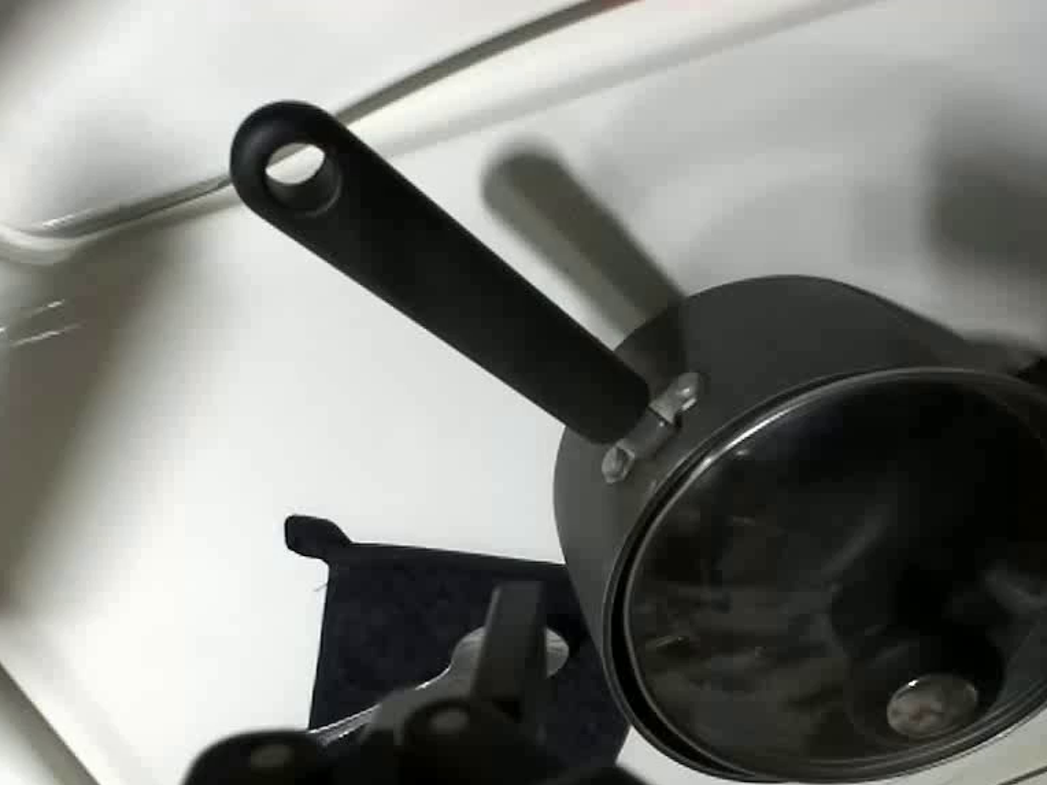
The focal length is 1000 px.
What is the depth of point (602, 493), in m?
0.373
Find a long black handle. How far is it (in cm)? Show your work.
Position in the image: (446, 280)
Endpoints: (241, 125), (638, 423)
Size in pixels = √((638 - 241)² + (423 - 125)²) = 496 px
Actual size ≈ 14.7 cm
Distance from the camera = focal length · actual size / size in pixels = 1000 · 14.7 / 496 = 29.6 cm
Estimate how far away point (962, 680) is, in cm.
37.0
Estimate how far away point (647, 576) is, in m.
0.341
